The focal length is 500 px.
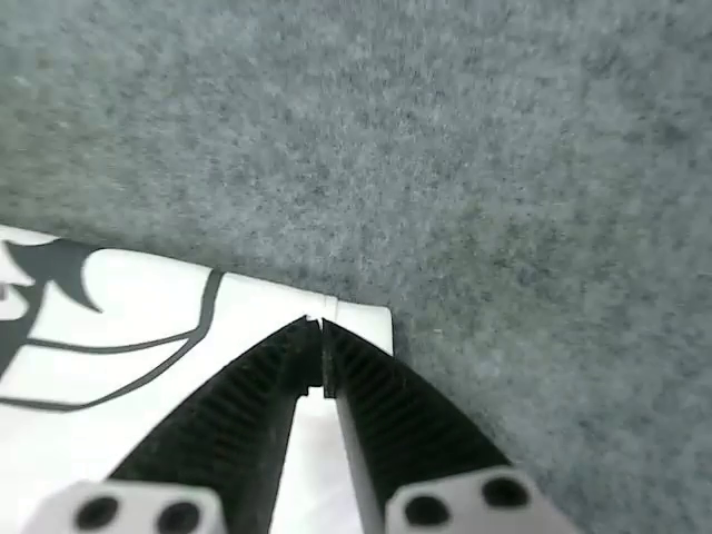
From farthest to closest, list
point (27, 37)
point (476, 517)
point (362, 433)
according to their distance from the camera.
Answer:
point (27, 37) > point (362, 433) > point (476, 517)

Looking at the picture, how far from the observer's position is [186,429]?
9.2 cm

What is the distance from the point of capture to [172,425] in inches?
3.63

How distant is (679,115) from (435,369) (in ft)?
0.381

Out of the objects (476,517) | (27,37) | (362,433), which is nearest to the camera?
(476,517)

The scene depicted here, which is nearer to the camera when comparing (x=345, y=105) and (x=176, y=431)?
(x=176, y=431)

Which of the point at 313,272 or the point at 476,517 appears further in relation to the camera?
the point at 313,272

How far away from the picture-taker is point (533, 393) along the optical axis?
0.175 metres

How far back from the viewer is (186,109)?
16.5 cm

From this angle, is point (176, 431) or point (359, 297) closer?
point (176, 431)

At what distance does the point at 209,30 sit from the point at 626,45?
0.441ft

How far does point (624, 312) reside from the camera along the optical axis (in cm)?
17.2

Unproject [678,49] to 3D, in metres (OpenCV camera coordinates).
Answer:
(0.107, -0.069, 0.164)

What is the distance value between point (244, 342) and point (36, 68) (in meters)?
0.112

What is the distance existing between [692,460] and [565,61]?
0.474 feet

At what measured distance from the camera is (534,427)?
0.578 feet

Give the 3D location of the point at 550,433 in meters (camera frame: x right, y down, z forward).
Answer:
(0.070, 0.060, 0.176)

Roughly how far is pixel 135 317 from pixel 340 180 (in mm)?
80

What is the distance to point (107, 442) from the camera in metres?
0.155

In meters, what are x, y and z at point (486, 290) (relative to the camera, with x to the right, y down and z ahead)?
(0.046, 0.010, 0.171)

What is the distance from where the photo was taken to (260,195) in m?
0.168

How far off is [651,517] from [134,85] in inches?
9.13

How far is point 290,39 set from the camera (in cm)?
16.3
